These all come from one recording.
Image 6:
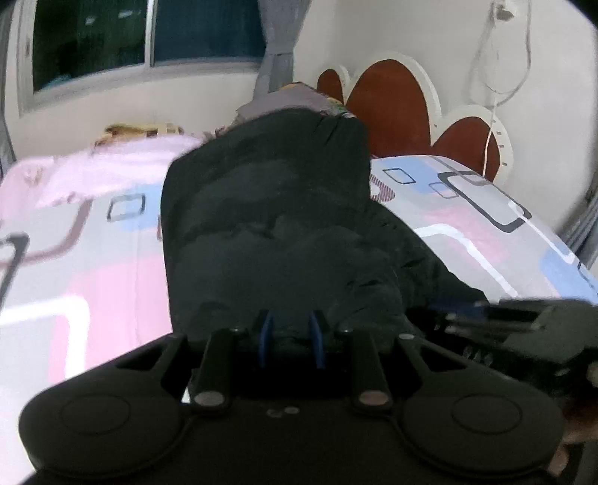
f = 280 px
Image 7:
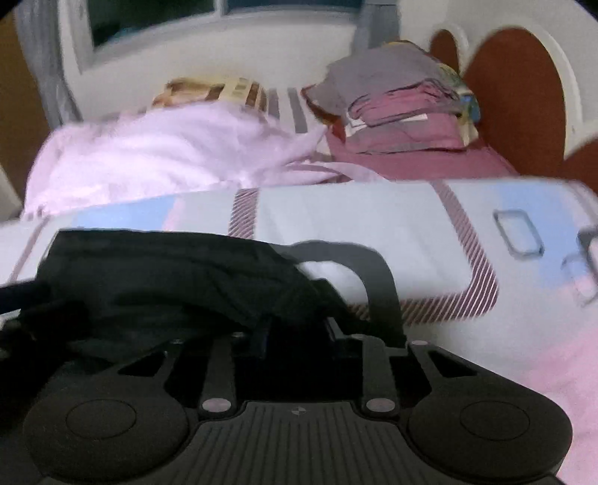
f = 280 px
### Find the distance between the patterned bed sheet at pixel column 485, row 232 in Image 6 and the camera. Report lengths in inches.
17.9 in

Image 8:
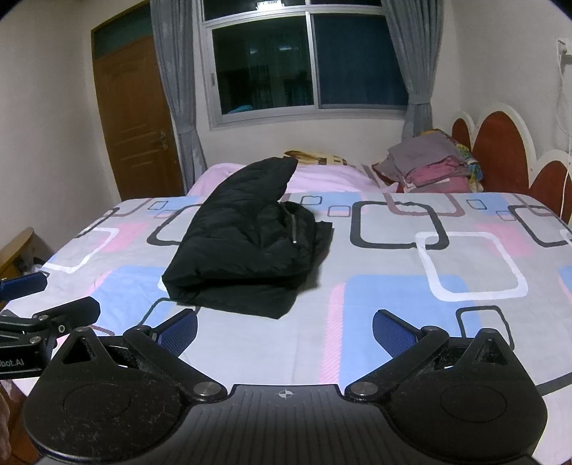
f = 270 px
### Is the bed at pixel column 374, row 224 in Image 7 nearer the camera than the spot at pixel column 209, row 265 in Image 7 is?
No

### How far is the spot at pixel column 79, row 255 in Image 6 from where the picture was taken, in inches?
11.5 in

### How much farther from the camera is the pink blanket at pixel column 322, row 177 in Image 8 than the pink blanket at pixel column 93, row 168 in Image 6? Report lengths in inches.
17.2 in

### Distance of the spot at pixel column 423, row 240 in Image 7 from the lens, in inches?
9.0 in

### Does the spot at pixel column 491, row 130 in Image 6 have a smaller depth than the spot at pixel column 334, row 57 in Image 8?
Yes

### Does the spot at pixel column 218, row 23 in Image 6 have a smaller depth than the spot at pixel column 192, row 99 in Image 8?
Yes

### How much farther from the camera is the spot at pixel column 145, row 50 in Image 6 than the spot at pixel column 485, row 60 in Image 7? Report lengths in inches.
16.0 in

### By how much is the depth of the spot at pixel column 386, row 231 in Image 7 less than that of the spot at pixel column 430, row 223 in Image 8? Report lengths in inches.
11.9 in

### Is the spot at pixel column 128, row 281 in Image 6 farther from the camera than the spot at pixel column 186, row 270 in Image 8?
No

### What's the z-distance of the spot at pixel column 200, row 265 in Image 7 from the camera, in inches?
5.7 in

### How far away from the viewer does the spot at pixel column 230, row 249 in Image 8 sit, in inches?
16.8 in

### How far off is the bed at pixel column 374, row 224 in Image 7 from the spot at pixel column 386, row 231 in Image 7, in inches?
0.5 in

